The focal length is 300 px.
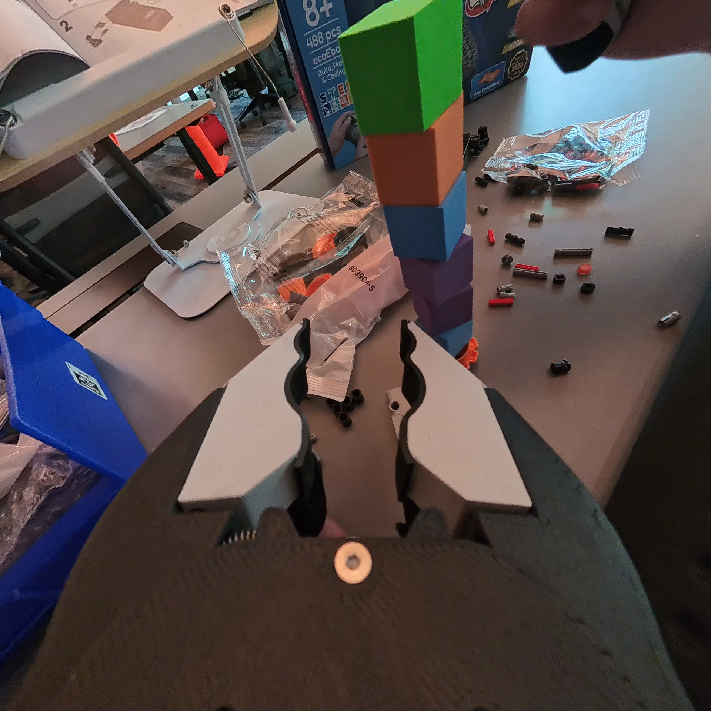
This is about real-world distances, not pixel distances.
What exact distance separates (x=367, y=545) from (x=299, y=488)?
0.028 m

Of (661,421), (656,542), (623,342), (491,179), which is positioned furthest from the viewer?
(491,179)

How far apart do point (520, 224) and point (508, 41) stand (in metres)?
0.333

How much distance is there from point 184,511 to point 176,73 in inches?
13.65

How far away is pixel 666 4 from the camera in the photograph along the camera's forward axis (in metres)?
0.142

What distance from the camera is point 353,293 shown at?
8.68 inches

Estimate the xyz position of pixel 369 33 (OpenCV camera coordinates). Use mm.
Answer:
(4, -85, 78)

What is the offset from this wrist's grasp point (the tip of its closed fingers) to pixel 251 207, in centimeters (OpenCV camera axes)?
(-14.7, -19.4, 27.2)

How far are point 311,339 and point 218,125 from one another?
4346 millimetres

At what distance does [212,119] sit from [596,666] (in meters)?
4.525

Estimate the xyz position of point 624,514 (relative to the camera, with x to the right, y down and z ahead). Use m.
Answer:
(0.111, 0.066, 0.124)

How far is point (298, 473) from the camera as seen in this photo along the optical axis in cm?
7.1

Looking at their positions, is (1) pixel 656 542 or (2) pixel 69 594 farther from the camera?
(1) pixel 656 542

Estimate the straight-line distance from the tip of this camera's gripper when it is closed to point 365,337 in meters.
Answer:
0.082

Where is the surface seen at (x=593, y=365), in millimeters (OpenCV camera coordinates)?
(139, 6, 174)

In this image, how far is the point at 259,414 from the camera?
0.272ft

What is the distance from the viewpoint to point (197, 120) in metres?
1.356

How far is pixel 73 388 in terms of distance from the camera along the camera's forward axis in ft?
0.717

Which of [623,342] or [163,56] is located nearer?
[623,342]

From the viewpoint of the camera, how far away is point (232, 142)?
348 millimetres

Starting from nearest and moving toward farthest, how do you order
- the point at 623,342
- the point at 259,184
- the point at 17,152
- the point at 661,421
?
the point at 661,421 → the point at 623,342 → the point at 17,152 → the point at 259,184

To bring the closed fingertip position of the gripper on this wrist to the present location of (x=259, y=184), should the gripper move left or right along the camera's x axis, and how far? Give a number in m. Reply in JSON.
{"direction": "left", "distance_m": 0.159}

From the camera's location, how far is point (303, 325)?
0.125 metres

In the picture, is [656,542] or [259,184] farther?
[259,184]

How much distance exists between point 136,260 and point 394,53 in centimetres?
51.4

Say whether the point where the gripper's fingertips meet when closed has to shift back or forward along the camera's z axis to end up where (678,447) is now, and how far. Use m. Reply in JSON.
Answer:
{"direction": "back", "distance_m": 0.024}

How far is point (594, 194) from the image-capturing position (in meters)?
0.255
